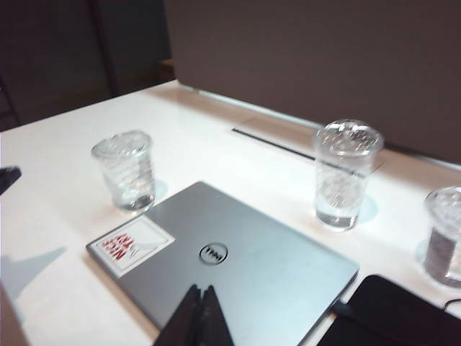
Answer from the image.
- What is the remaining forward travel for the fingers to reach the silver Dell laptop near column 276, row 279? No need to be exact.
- Approximately 22 centimeters
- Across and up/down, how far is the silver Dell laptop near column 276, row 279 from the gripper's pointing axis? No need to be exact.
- Right: 6 centimeters, down: 25 centimeters
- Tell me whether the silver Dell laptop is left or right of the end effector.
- Right
